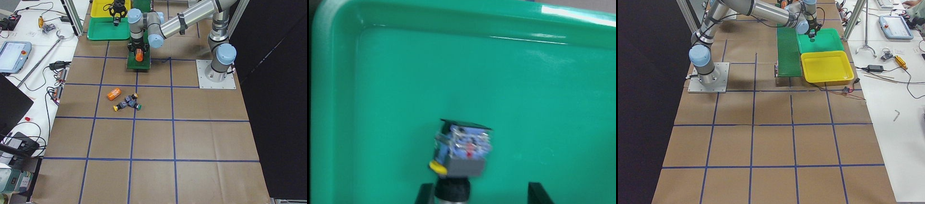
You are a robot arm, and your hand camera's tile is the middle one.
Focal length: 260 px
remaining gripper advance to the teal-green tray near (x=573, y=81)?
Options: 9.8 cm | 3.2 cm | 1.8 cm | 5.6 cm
9.8 cm
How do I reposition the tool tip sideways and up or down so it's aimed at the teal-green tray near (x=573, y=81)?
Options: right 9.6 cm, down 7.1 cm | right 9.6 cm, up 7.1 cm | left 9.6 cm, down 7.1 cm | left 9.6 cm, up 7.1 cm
right 9.6 cm, up 7.1 cm
